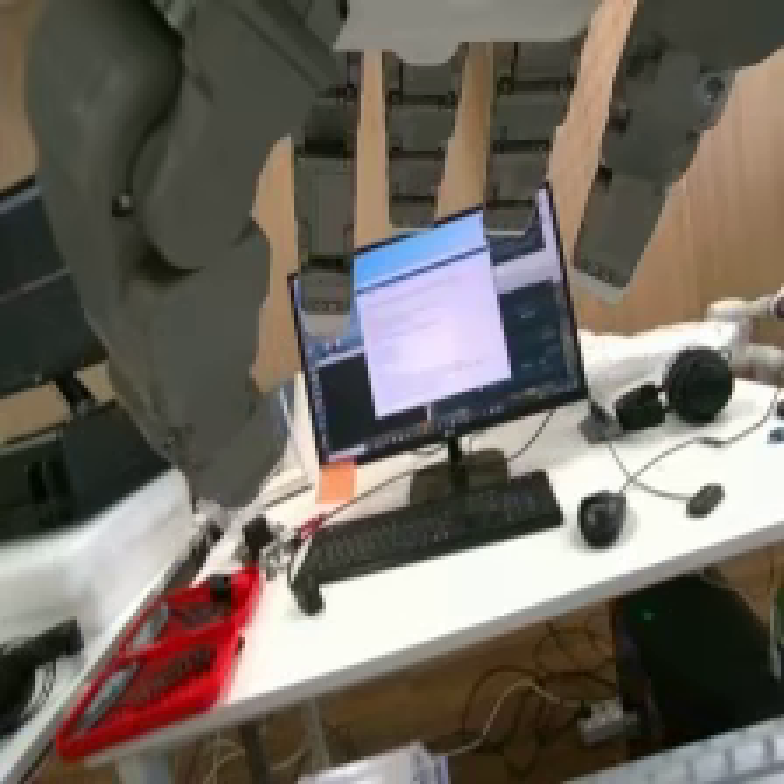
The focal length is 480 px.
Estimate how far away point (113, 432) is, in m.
1.030
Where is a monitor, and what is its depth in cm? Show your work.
Location: (453, 330)
Edge pixels: (307, 372), (568, 291)
Size in pixels = √((568 - 307)² + (372 - 291)²) = 273 px
True size ≈ 52.9 cm
Distance = focal length × true size / size in pixels = 480 × 52.9 / 273 = 93.0 cm
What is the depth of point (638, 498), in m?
0.733
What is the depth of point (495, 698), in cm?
153.1
